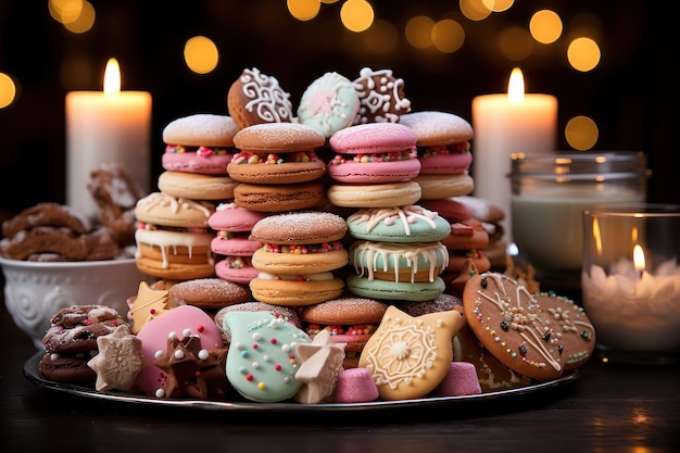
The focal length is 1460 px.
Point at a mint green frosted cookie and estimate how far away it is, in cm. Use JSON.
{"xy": [398, 225], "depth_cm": 83.4}
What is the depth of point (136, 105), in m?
1.100
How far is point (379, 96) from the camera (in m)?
0.906
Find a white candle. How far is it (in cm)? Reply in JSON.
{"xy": [510, 138], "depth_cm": 115.8}
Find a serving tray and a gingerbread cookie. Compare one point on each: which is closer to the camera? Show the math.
Serving tray: at (293, 409), depth: about 75.6 cm
Gingerbread cookie: at (513, 326), depth: about 83.1 cm
Compare the depths: 75.6 < 83.1
Closer to the camera: serving tray
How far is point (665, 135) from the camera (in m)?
1.434
